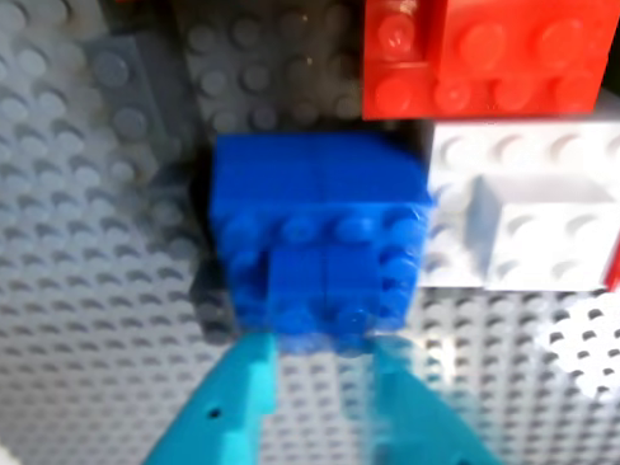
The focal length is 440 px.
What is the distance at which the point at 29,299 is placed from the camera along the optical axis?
0.358ft

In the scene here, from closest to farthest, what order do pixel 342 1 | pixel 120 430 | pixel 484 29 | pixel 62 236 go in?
1. pixel 484 29
2. pixel 342 1
3. pixel 62 236
4. pixel 120 430

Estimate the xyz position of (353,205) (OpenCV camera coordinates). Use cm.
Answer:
(0.6, -0.4, 6.3)

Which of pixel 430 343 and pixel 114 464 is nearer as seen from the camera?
pixel 430 343

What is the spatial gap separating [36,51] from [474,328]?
106mm

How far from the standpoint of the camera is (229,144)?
0.080 meters

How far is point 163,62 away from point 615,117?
2.48 inches

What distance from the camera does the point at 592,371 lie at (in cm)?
11.7

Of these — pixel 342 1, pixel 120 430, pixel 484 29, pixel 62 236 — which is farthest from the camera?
pixel 120 430

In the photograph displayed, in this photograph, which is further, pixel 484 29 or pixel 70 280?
pixel 70 280

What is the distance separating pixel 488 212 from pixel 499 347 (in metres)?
0.060

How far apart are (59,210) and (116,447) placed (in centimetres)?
9.5

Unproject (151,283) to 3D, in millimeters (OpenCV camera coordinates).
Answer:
(-37, 12, 104)

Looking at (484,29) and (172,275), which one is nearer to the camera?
(484,29)

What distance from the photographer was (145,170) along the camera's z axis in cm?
8.7

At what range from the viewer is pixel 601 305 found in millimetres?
103

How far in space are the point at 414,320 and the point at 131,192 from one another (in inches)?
2.77

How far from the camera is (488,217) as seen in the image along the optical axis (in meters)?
0.064

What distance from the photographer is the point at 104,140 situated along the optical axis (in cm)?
8.3

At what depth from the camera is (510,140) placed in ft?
0.200

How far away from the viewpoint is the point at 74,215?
0.305 ft

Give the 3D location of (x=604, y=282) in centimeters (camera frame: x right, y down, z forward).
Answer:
(4.8, 0.8, 7.4)

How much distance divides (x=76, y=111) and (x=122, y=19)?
0.98 inches
